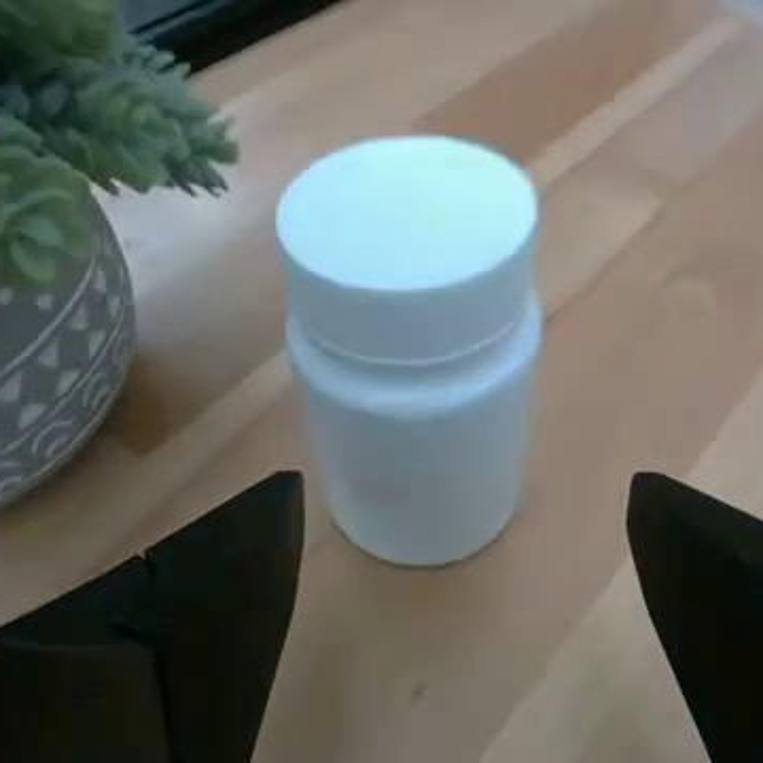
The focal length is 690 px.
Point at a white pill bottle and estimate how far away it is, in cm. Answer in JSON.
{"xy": [407, 213], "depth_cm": 9.6}
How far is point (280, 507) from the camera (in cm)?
9.2
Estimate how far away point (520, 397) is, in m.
0.110
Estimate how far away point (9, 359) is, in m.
0.122
